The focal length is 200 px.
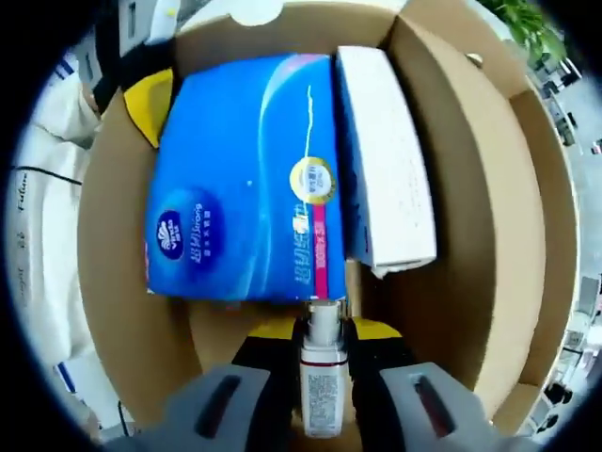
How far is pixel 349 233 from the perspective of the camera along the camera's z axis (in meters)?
0.090

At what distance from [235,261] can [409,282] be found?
0.083m

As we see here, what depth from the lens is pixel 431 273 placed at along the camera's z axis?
0.076m

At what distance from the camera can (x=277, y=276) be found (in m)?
0.068

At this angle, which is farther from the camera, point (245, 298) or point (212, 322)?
point (212, 322)

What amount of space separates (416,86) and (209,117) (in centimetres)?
9.9

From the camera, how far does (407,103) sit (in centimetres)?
7.5

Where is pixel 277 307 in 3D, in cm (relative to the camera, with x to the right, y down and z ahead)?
(-2.6, 5.1, 12.2)

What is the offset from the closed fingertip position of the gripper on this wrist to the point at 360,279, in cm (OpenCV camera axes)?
(1.8, -2.3, 0.0)

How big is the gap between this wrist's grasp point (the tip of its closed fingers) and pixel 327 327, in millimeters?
32

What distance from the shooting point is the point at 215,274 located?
6.6 centimetres

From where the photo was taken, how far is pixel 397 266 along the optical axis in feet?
0.220

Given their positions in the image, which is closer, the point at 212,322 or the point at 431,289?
the point at 431,289

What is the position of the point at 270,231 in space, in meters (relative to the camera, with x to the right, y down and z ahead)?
(-0.017, 0.000, 0.069)

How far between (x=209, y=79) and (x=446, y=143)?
125mm

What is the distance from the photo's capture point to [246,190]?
0.229 feet

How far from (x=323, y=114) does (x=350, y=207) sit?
0.148 feet

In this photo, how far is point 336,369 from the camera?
86 millimetres

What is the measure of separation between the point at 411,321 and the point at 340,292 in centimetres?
4.8

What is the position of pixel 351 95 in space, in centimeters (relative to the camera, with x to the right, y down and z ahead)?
(1.5, -5.9, 7.2)

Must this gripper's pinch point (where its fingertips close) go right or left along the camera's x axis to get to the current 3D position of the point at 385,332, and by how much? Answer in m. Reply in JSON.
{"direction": "right", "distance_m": 0.022}

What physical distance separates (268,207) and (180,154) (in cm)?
5.3

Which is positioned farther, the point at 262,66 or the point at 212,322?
the point at 212,322

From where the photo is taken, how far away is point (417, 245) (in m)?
0.066

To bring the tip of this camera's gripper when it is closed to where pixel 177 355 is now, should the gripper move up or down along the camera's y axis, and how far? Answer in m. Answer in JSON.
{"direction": "down", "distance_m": 0.030}
